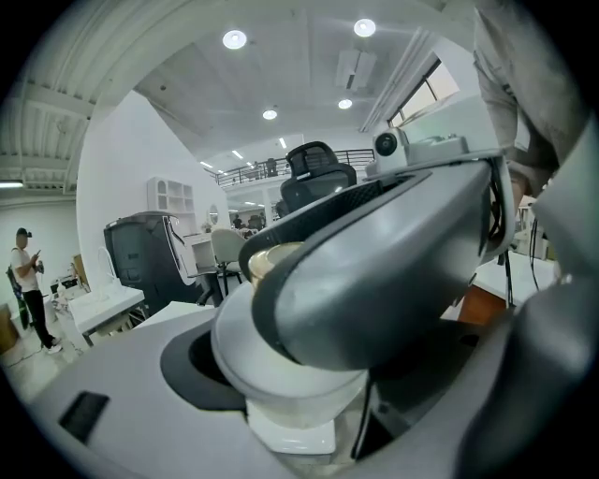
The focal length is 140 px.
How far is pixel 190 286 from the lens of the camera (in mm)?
1268

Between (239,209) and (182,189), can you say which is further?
(239,209)

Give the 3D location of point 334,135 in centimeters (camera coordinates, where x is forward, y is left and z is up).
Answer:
(556.7, -165.3, 471.0)

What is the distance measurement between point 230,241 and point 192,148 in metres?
7.486

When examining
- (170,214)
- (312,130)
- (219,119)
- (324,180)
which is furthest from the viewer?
(312,130)

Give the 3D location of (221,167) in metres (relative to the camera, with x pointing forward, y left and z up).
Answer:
(6.160, 3.883, 3.490)

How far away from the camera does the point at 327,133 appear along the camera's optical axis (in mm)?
5561

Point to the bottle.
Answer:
[272, 257]

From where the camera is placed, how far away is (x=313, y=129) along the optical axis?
5.534 meters

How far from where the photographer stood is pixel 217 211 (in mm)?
3978

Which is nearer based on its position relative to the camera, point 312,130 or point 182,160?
point 182,160

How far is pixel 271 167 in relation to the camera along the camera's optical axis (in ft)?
20.279

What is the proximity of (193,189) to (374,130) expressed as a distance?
7.263 metres

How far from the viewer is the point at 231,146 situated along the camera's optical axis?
580.0 centimetres

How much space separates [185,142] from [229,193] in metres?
3.279

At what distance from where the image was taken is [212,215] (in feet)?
12.024

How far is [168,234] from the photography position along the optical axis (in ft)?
3.567

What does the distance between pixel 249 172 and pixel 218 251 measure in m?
6.252
